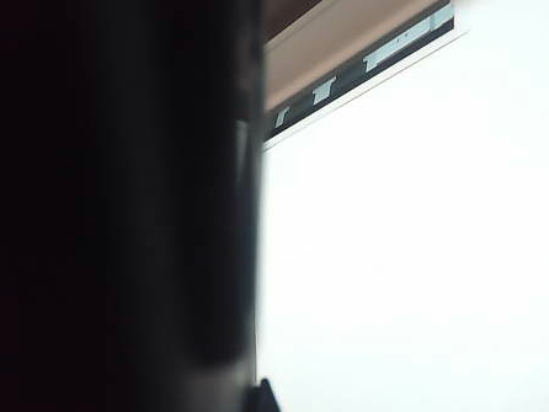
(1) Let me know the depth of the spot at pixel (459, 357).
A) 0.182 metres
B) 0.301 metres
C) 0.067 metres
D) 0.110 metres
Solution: B
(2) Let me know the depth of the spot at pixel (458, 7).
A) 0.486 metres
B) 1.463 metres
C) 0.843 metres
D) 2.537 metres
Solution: A
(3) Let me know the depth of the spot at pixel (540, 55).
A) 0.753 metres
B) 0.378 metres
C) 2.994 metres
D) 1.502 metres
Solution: B
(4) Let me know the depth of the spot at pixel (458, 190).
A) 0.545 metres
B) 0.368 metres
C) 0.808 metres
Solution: B
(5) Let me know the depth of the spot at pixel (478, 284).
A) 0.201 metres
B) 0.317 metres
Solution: B
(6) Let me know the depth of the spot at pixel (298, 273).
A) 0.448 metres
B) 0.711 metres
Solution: A
